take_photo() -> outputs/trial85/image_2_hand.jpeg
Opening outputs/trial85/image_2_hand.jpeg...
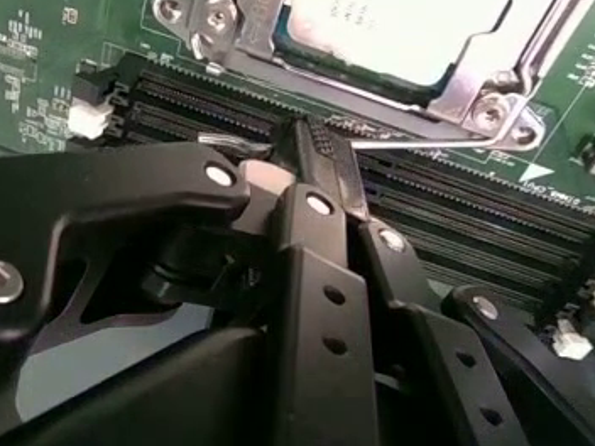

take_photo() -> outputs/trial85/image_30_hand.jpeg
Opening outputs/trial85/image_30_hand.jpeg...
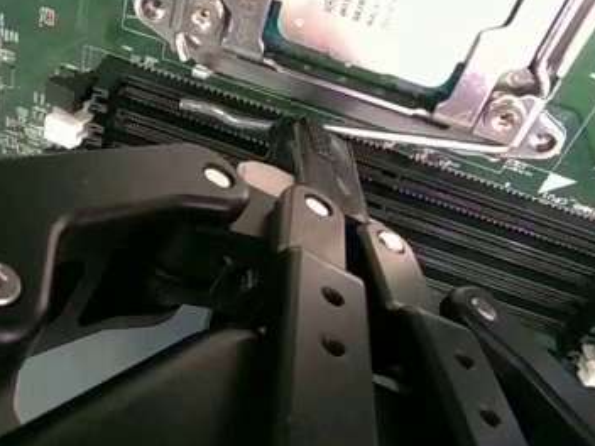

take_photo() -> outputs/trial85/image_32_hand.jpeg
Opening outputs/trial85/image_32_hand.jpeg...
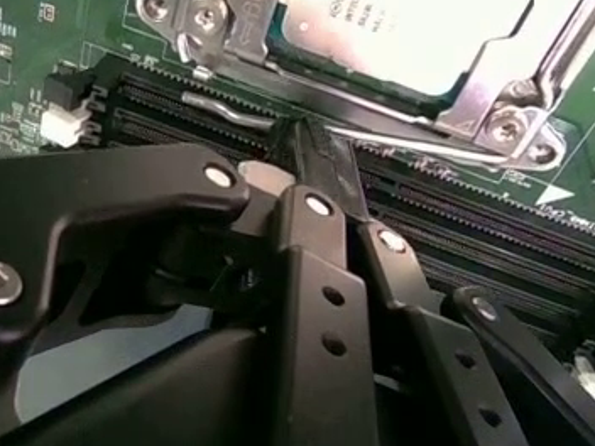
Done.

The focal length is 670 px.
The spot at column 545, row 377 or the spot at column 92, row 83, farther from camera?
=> spot at column 92, row 83
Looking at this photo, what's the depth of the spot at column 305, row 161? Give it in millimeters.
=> 139
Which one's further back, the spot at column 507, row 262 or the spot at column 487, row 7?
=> spot at column 507, row 262
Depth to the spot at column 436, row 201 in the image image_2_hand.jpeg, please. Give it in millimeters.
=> 189
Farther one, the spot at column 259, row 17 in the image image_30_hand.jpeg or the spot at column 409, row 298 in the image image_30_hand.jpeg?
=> spot at column 259, row 17 in the image image_30_hand.jpeg
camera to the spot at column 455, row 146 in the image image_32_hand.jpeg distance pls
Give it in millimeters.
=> 159
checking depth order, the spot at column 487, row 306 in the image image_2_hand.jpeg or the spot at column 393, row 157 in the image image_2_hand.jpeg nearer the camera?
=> spot at column 487, row 306 in the image image_2_hand.jpeg
